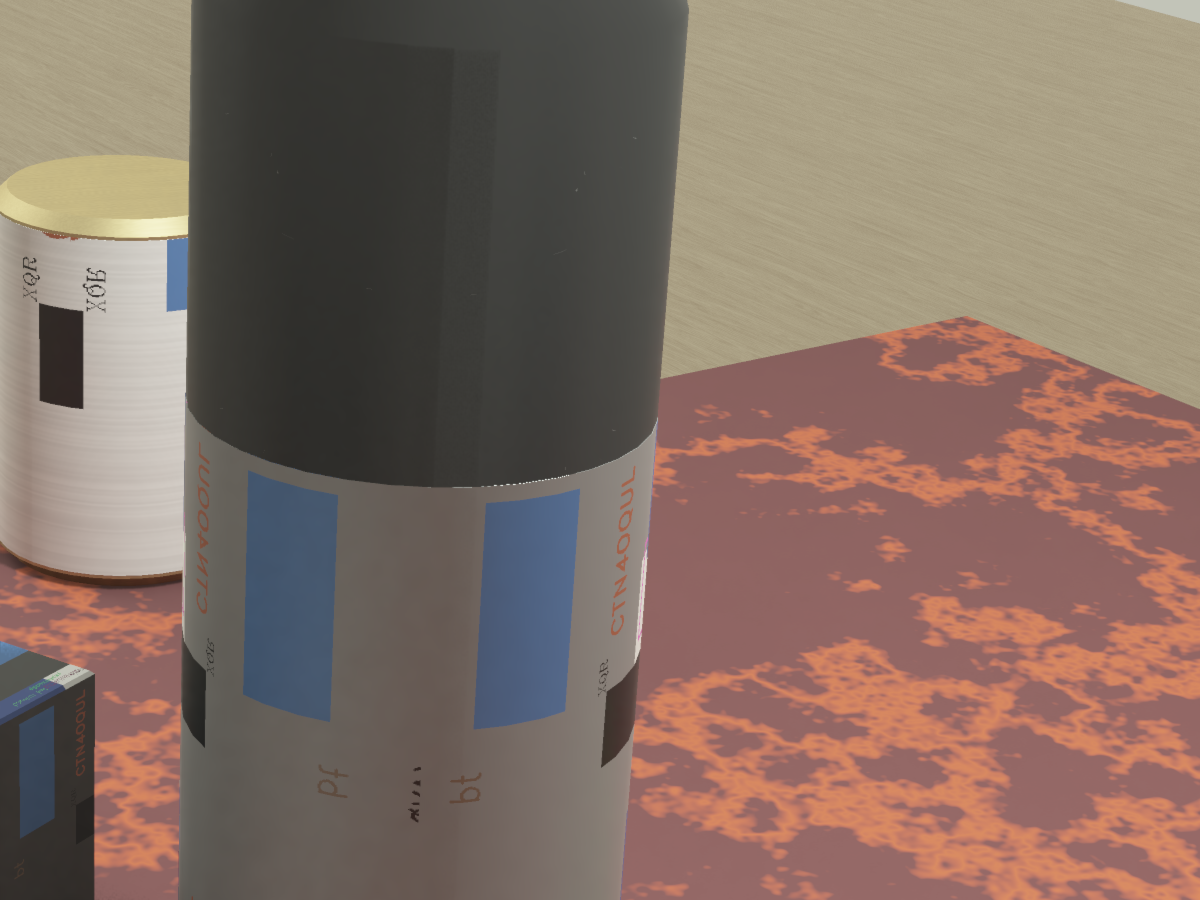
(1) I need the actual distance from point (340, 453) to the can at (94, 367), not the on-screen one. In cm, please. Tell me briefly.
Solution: 31.7cm
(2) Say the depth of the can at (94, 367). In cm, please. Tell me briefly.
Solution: 79.4cm or so.
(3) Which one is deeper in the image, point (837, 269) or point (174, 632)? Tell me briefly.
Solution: Point (837, 269) is the farther one.
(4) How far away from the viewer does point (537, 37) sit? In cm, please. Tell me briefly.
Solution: Maybe 47.0cm.
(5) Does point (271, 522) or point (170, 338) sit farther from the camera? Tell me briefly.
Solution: Point (170, 338) is farther.
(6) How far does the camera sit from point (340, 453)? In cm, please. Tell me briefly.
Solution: Point (340, 453) sits about 49.3cm away.
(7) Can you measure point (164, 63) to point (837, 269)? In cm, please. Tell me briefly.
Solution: Straight line: 144.0cm.
